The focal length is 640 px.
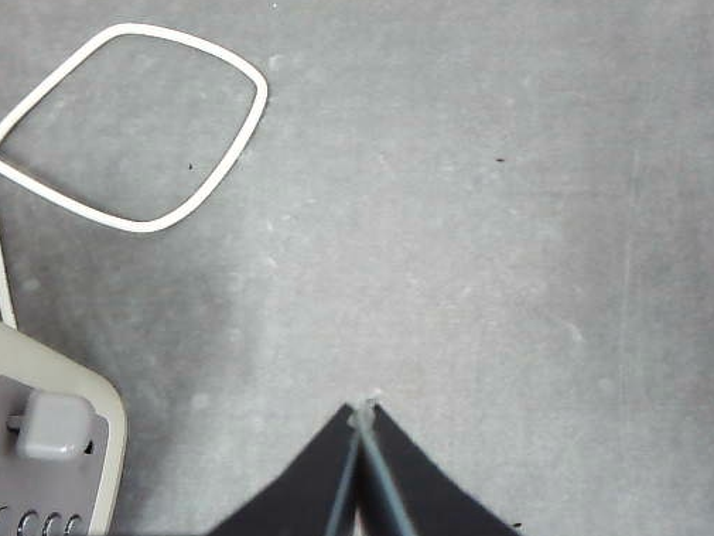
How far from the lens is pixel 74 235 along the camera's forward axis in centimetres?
46.1

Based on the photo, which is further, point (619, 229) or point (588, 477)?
point (619, 229)

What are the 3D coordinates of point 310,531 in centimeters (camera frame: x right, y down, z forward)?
(-0.6, 3.3, 8.0)

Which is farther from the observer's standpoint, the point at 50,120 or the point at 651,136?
the point at 50,120

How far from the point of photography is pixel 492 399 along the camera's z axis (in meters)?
0.394

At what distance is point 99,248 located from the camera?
45.6cm

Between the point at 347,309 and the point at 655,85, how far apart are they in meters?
0.281

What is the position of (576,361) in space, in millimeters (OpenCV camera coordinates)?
(139, 59, 399)

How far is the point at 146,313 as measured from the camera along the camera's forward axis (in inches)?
17.08

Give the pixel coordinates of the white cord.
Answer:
(119, 129)

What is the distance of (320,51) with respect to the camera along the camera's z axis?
0.508 meters

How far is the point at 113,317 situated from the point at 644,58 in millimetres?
427

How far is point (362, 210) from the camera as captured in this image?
1.485ft

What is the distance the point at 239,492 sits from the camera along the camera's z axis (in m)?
0.385

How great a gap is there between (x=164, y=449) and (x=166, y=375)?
4.7 cm

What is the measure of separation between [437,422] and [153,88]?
334mm

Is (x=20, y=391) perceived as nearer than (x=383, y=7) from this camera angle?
Yes

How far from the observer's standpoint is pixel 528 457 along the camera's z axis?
37.9cm
